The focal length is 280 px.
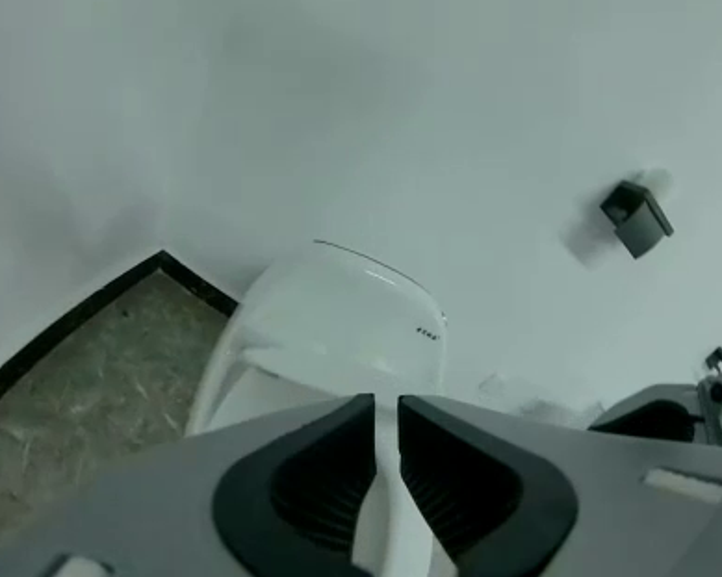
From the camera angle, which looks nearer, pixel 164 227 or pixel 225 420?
pixel 225 420

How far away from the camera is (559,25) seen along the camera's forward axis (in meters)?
0.386

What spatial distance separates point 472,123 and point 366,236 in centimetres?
39.5

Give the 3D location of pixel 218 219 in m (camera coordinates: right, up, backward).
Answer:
(-0.442, 0.204, -0.807)

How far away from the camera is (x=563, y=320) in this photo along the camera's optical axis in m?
0.766

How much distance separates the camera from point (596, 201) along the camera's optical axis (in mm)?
574

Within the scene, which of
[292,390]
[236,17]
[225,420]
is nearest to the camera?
[225,420]

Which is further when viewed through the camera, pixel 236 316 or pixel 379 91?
pixel 379 91

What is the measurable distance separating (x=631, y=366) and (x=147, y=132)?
1.743 metres

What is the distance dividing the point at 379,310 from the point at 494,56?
0.622 m

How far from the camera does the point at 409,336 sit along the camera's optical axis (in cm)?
53.8

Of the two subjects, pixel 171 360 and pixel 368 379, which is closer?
pixel 368 379

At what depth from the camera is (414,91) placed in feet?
1.789

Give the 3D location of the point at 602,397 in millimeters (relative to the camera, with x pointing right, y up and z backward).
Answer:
(998, -492, -913)

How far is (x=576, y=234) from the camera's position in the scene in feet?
2.068

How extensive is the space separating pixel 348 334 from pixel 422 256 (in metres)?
0.341

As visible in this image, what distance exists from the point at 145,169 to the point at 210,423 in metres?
0.659

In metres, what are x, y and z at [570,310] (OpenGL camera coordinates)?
(0.653, -0.083, -0.745)

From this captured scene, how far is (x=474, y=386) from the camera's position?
3.181ft

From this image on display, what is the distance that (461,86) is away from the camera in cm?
51.8

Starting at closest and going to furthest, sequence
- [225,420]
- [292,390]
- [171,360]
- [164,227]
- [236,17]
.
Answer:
[225,420], [292,390], [236,17], [171,360], [164,227]

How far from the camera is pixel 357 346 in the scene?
53.8cm

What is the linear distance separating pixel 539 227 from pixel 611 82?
1.401 ft
